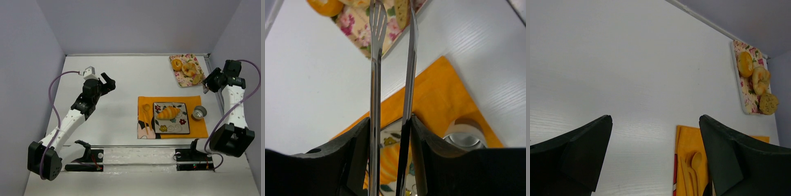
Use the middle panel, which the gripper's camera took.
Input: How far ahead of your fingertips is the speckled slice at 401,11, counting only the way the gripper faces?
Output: 20.7 centimeters in the pointing direction.
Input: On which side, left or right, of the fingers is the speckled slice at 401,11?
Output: Right for the speckled slice at 401,11.
